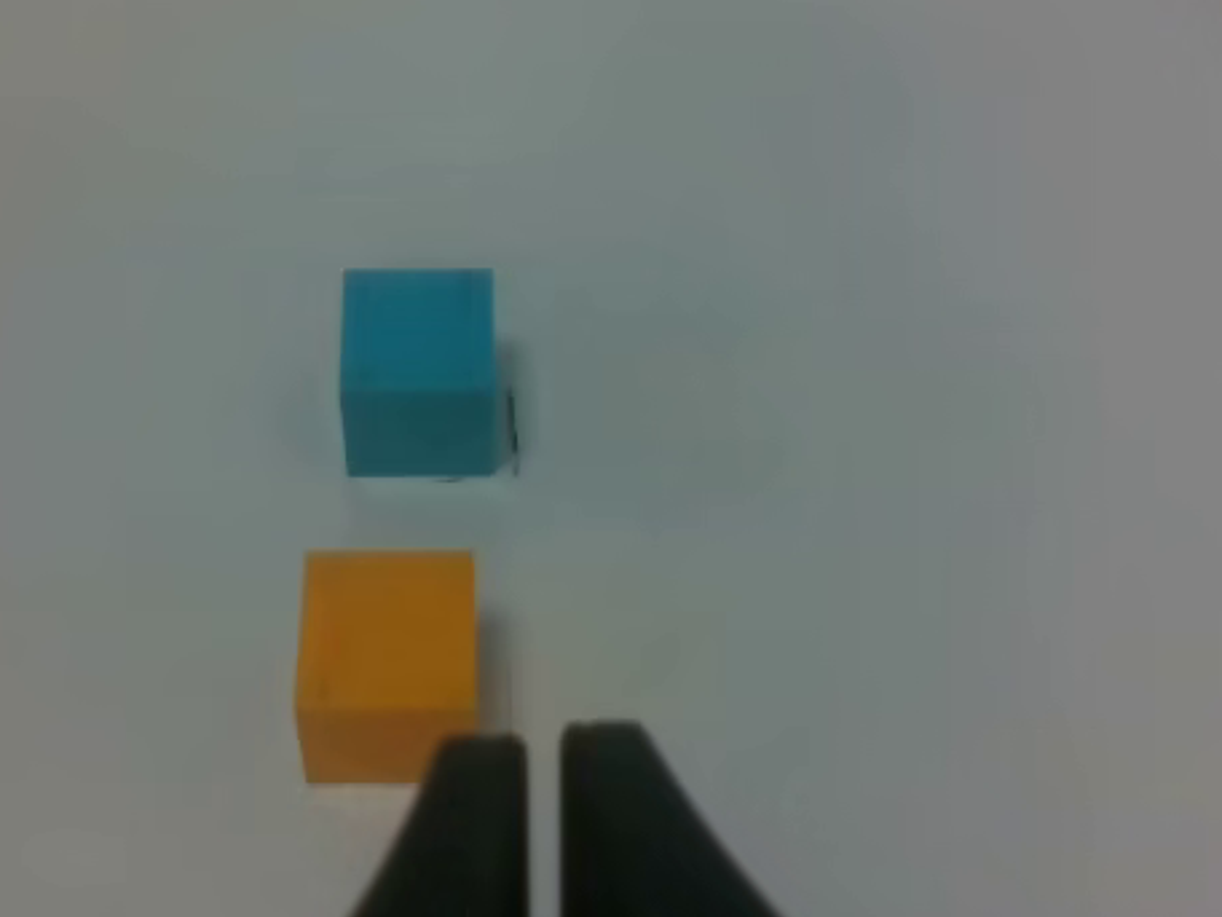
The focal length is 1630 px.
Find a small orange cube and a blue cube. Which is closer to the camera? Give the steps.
Small orange cube: pixel (389, 618), depth: about 37.2 cm
Blue cube: pixel (419, 368), depth: about 41.7 cm
Depths: 37.2 < 41.7
Closer: small orange cube
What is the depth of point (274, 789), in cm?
38.7
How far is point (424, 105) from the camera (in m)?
0.536
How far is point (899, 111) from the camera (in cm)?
53.8
